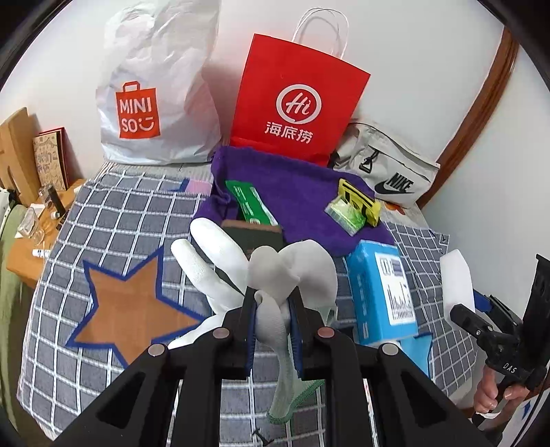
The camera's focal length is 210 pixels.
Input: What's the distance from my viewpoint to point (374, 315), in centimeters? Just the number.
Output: 25.0
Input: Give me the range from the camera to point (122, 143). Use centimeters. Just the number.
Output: 28.2
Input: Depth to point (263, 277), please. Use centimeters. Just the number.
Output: 10.7
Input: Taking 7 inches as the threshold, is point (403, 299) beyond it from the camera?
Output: yes
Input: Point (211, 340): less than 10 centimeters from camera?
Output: yes
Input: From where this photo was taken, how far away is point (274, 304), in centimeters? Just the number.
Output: 9.9
